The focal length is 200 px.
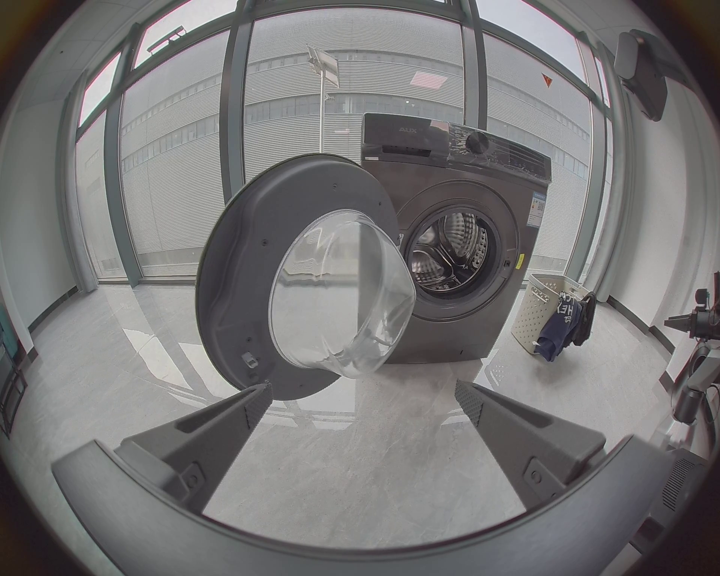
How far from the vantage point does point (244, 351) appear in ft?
0.734

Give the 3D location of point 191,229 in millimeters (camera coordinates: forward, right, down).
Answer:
(1183, -1300, -449)

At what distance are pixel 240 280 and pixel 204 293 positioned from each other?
44 millimetres

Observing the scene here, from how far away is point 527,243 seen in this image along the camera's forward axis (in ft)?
1.659

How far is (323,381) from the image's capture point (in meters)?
0.374

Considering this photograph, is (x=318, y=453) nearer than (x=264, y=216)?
No

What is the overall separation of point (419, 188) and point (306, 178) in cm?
34.1

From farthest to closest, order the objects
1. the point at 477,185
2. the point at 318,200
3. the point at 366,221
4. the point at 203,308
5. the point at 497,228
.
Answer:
the point at 497,228
the point at 477,185
the point at 366,221
the point at 318,200
the point at 203,308

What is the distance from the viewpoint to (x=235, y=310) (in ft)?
0.660

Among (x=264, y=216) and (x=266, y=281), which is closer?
(x=264, y=216)

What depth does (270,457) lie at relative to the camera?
0.427 meters

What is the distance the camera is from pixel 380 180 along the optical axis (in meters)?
0.447

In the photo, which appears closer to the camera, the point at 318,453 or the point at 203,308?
the point at 203,308

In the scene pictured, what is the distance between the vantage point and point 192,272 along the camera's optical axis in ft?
4.437

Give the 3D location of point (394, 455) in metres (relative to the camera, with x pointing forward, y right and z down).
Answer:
(0.457, 0.102, 0.490)

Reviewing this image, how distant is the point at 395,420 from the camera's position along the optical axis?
560mm

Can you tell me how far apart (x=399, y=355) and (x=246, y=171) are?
139.5 centimetres

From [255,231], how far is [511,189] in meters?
0.634

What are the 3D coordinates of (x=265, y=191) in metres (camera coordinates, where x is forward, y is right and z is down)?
(0.188, -0.102, -0.106)

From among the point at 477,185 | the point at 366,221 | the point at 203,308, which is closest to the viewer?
the point at 203,308

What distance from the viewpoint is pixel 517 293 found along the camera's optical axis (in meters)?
0.594

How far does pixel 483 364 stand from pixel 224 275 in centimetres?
97.2

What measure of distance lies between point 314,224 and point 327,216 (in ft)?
0.087
